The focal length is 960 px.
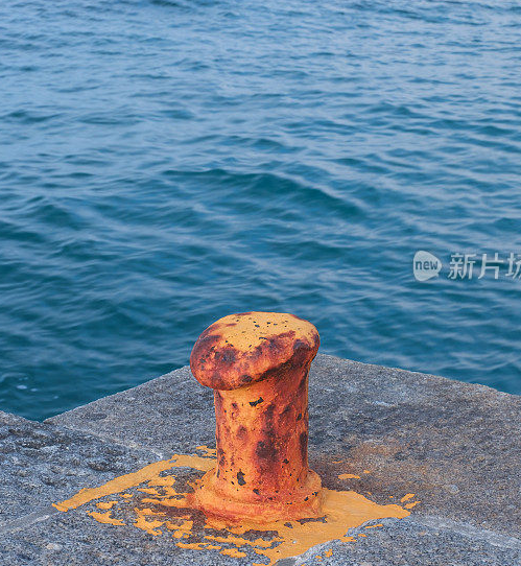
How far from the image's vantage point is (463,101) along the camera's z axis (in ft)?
38.6

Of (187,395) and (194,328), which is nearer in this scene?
(187,395)

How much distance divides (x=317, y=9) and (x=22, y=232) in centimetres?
957

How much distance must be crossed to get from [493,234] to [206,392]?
16.0 feet

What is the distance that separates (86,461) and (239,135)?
25.4 ft

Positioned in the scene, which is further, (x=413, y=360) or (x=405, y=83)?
(x=405, y=83)

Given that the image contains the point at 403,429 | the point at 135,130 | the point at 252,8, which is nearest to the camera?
the point at 403,429

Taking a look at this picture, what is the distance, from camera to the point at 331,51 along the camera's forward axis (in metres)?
14.0

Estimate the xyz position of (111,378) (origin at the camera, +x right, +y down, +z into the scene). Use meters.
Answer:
(-0.97, 0.62, 6.20)

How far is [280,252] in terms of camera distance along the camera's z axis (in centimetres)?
802

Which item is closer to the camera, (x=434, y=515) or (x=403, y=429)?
(x=434, y=515)

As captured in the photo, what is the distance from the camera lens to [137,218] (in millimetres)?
8621

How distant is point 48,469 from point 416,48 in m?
12.1

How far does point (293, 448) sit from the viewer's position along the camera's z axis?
9.45ft

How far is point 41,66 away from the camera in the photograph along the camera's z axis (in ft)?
45.0

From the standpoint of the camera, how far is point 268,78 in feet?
41.8

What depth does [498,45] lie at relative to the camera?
1402cm

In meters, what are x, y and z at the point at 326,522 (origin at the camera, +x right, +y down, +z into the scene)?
(0.19, 0.70, 2.83)

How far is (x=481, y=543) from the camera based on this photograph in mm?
2683

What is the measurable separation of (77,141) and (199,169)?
1.70m

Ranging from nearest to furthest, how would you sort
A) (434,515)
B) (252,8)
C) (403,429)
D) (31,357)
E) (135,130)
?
(434,515) < (403,429) < (31,357) < (135,130) < (252,8)

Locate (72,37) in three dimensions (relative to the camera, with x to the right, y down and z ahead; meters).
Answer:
(-3.02, -3.95, 15.26)

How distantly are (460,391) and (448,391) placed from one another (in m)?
0.05
